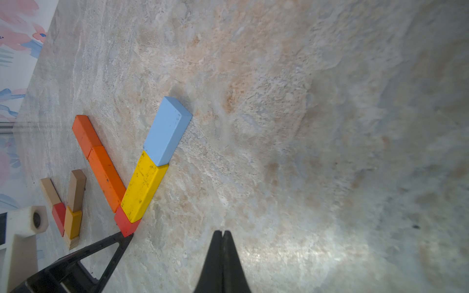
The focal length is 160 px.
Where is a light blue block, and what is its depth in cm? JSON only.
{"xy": [173, 117], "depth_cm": 15.2}
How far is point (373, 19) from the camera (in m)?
0.090
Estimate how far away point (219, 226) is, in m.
0.156
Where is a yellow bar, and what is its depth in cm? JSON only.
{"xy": [149, 174], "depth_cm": 17.7}
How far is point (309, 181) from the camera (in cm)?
11.4
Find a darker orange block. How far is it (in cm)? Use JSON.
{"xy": [110, 181], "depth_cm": 22.2}
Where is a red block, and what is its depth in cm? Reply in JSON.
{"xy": [127, 227], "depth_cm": 20.9}
